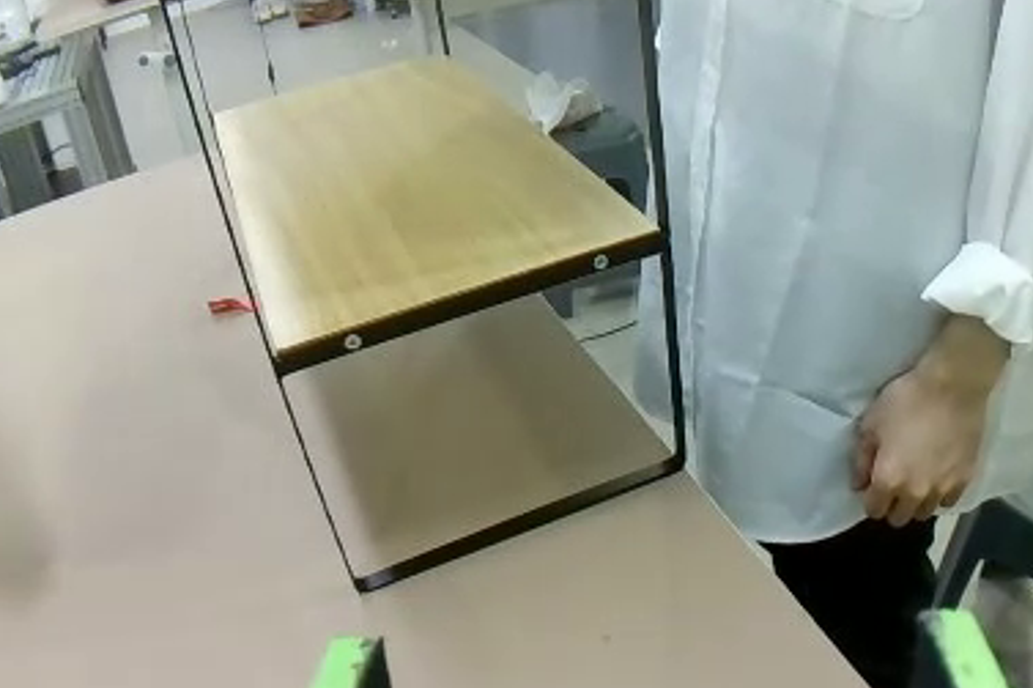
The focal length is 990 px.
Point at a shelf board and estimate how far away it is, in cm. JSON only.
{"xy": [401, 201], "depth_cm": 55.7}
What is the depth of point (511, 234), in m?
0.505
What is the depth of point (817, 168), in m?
0.616
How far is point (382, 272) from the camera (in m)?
0.486
